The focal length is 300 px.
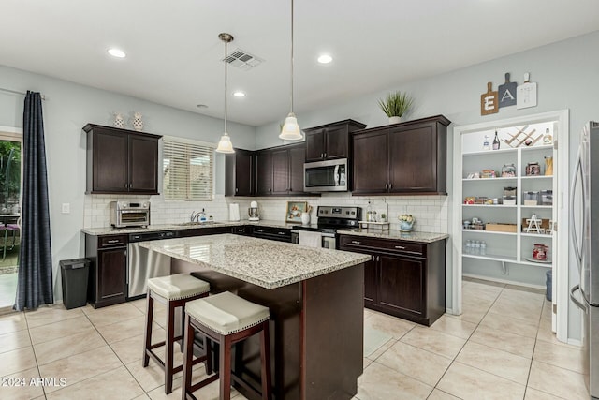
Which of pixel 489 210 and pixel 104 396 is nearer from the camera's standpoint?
pixel 104 396

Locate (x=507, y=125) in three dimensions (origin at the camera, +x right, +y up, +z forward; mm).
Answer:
(2215, 786, 3236)

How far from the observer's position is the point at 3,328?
309cm

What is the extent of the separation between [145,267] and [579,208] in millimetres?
4846

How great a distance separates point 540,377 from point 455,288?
1.32m

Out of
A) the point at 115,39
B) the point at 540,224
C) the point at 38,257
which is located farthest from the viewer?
the point at 540,224

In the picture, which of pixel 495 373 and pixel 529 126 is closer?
pixel 495 373

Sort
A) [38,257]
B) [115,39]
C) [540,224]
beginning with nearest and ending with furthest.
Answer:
1. [115,39]
2. [38,257]
3. [540,224]

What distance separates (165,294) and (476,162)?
16.7 ft

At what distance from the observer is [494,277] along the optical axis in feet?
16.3

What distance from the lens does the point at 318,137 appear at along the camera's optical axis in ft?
15.0

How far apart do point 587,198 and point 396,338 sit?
1.90 metres

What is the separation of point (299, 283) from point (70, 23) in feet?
9.78

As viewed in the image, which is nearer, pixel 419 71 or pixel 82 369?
pixel 82 369

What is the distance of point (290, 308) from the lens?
1773 millimetres

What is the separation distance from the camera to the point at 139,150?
4285 mm

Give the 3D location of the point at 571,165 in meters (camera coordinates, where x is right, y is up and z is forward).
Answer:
(2.52, 0.32, 2.82)

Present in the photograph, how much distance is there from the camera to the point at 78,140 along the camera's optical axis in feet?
13.1

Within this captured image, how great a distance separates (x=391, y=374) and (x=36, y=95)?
478 cm

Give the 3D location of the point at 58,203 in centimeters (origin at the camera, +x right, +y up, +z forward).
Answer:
(-304, -5, 383)

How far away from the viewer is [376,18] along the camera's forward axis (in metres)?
2.57

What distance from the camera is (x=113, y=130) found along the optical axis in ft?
13.2

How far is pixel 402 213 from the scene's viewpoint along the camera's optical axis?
4035mm
